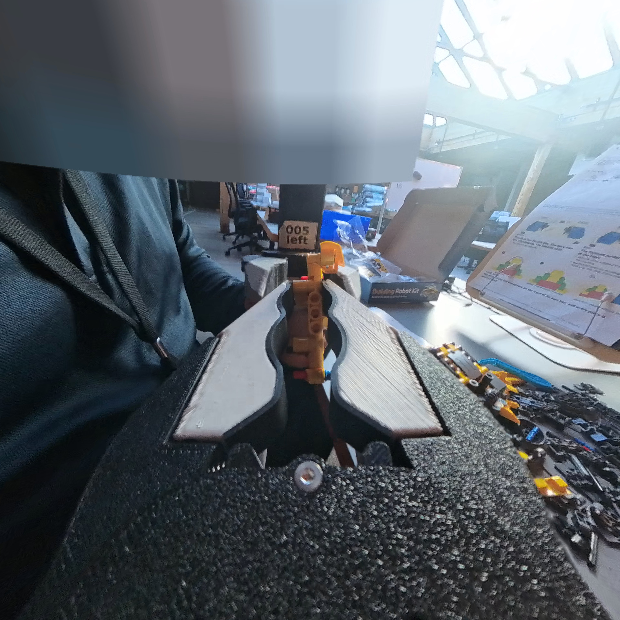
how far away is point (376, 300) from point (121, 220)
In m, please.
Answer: Somewhere around 0.546 m.
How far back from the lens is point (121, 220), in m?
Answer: Approximately 0.210 m.
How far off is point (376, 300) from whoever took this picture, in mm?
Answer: Close to 651 mm.
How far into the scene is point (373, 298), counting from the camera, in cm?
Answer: About 64.5 cm.
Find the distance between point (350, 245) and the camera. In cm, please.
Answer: Roughly 87.8 cm from the viewpoint.
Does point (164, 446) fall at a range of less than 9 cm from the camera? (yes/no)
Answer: Yes
